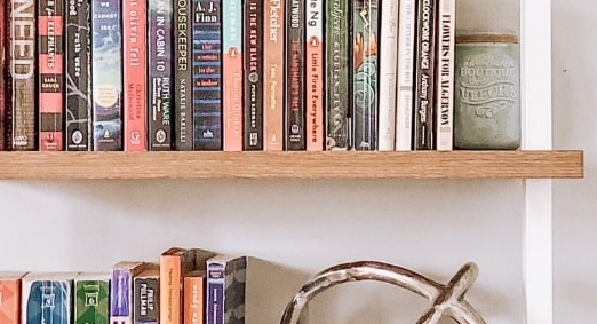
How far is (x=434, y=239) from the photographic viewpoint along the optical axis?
119 centimetres

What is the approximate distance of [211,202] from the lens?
1190mm

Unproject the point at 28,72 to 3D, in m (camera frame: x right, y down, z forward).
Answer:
(-0.26, -0.08, 1.03)

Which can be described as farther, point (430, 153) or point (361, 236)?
point (361, 236)

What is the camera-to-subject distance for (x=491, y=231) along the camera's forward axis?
1.19 m

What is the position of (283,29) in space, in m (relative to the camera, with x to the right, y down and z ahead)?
(-0.01, -0.13, 1.04)

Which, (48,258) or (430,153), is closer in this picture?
(430,153)

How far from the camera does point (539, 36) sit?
1.04 m

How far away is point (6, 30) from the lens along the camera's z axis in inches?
40.5

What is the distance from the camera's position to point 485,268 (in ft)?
3.91

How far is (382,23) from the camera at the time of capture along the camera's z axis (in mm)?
1051

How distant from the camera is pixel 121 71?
1038mm

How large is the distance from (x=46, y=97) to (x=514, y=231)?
20.5 inches

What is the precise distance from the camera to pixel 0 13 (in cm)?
102

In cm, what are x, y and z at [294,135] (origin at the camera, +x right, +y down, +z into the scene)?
(0, -3, 105)

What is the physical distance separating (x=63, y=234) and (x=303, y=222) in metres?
0.26

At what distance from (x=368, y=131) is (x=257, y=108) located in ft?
0.36

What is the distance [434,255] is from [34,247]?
0.44 m

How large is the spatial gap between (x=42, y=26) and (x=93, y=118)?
10 cm

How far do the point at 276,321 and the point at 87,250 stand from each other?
8.7 inches

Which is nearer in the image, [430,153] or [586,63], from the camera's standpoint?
[430,153]
